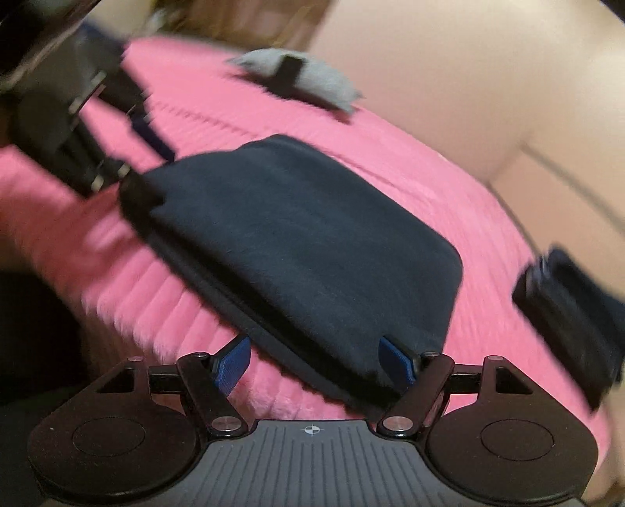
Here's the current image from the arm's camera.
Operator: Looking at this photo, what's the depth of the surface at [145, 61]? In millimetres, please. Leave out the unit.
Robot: 625
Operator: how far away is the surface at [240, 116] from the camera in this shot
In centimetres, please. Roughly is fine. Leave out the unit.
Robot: 50
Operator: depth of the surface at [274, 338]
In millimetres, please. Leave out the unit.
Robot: 194
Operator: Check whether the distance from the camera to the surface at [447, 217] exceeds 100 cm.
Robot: Nope
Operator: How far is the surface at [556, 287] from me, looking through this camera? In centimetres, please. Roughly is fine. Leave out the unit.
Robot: 41
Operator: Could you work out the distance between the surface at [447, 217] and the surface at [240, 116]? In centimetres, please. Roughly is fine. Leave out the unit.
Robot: 47
